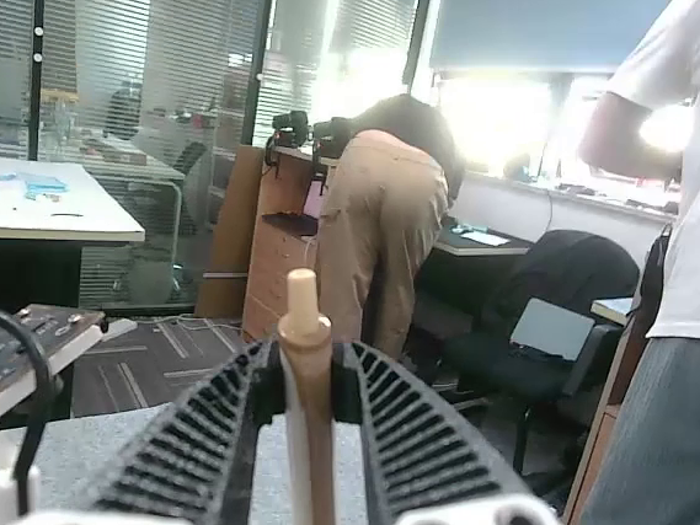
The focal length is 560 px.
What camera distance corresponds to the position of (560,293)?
1.730 m

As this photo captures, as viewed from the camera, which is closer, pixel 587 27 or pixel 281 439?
pixel 281 439

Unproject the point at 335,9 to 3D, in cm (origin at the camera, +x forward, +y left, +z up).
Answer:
(242.7, 6.4, 109.8)

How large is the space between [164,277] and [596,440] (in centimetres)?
173.3

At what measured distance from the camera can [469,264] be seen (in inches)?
78.20

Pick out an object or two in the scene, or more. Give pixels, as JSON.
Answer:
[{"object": "pencil", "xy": [305, 338]}]

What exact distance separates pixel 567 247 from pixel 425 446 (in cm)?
180.6

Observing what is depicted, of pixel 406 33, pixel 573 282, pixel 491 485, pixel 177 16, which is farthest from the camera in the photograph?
pixel 406 33

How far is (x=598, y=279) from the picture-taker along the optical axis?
1.691m

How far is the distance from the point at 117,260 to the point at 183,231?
278 mm

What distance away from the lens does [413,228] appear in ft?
5.334

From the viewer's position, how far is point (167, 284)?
2.326m

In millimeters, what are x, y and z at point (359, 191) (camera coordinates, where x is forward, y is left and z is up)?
(1606, -28, 205)

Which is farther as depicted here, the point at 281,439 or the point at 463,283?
the point at 463,283

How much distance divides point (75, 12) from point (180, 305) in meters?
1.159

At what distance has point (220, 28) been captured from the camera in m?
2.183

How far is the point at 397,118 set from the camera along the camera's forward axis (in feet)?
5.262

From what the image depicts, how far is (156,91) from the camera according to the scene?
6.925 feet
